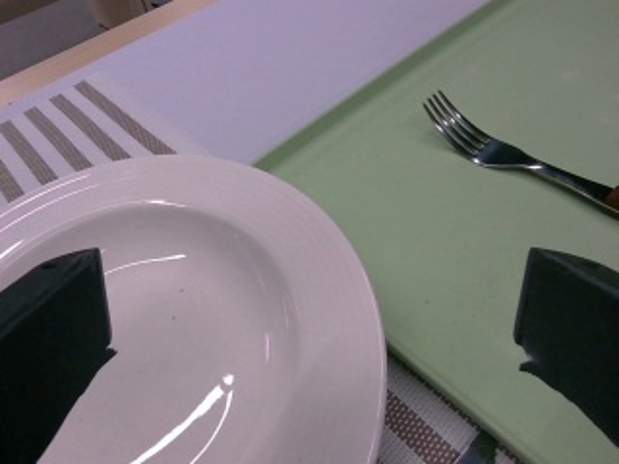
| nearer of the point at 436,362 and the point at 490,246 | The point at 436,362 |
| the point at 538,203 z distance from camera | 240 mm |
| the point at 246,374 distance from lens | 169 mm |
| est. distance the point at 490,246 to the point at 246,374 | 138 mm |
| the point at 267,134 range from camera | 292 mm |
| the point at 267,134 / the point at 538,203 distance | 172 mm |
